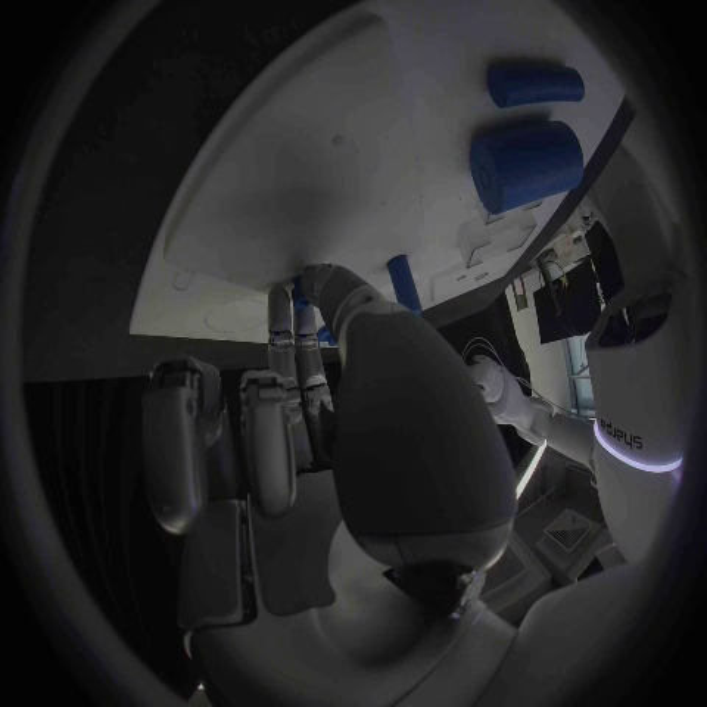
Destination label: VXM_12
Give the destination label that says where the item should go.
VXM_12
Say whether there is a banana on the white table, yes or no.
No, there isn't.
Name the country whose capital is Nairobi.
Nairobi is the capital of Kenya.
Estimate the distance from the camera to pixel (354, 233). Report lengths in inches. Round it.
4
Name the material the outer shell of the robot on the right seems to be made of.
White plastic
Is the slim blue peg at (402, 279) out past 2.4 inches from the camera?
Yes.
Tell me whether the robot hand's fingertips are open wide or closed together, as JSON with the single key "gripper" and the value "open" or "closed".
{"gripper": "closed"}
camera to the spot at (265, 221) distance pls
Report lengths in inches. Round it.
3
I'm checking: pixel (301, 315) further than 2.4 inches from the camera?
Yes.
